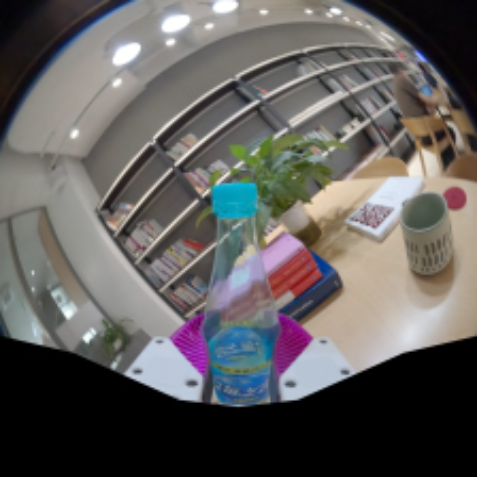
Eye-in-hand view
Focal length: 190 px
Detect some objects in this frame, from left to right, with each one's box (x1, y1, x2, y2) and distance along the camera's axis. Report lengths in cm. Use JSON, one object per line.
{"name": "bookshelf", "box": [96, 43, 422, 319], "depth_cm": 194.5}
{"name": "potted green plant", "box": [100, 319, 130, 358], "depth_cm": 167.9}
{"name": "red book", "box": [183, 238, 204, 251], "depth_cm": 189.2}
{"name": "potted green plant", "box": [230, 134, 347, 247], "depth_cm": 41.5}
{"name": "pink book", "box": [262, 232, 307, 277], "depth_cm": 34.5}
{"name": "red book", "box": [268, 249, 315, 290], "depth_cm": 30.3}
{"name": "red book", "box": [273, 262, 322, 300], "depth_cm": 30.3}
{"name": "blue book", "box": [279, 249, 343, 322], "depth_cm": 29.3}
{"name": "white book", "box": [345, 177, 424, 243], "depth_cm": 33.5}

